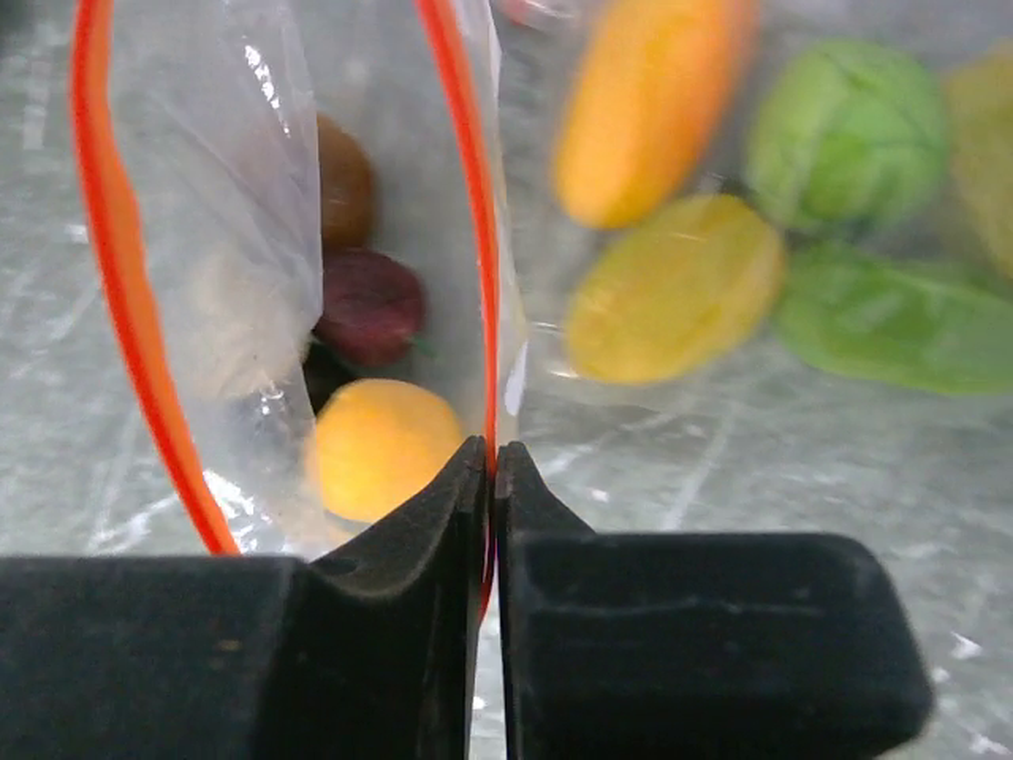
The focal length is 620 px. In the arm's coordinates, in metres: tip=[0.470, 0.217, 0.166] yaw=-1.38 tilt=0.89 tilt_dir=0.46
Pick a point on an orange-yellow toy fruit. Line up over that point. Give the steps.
Orange-yellow toy fruit: at (388, 434)
Where the gripper would land: (610, 400)
Offset right in the image ≈ -0.076 m
Offset up in the image ≈ -0.011 m
Image right, in the arm's axes = (cos(yaw), sin(yaw)) = (cos(-1.38), sin(-1.38)) = (0.190, -0.982)
Image up, in the arm's axes = (-sin(yaw), cos(yaw)) = (0.982, 0.190)
Move = offset right · image right + offset up · image up = -0.076 · (0.190, -0.982) + (-0.011) · (0.982, 0.190) = (-0.025, 0.073) m
New position = tip + move = (0.470, 0.217) + (-0.025, 0.073) = (0.445, 0.290) m
Length of the move = √((-0.025)² + 0.073²) = 0.077 m
Lined up to begin with (within 0.02 m)? 0.077 ≥ 0.02, so no
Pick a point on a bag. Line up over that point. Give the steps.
Bag: at (209, 102)
Where the gripper would land: (610, 400)
Offset right in the image ≈ -0.231 m
Offset up in the image ≈ 0.164 m
Image right, in the arm's axes = (cos(yaw), sin(yaw)) = (cos(-1.38), sin(-1.38)) = (0.190, -0.982)
Image up, in the arm's axes = (-sin(yaw), cos(yaw)) = (0.982, 0.190)
Move = offset right · image right + offset up · image up = -0.231 · (0.190, -0.982) + 0.164 · (0.982, 0.190) = (0.117, 0.258) m
New position = tip + move = (0.470, 0.217) + (0.117, 0.258) = (0.587, 0.475) m
Length of the move = √(0.117² + 0.258²) = 0.283 m
Lined up to begin with (within 0.02 m)? 0.283 ≥ 0.02, so no
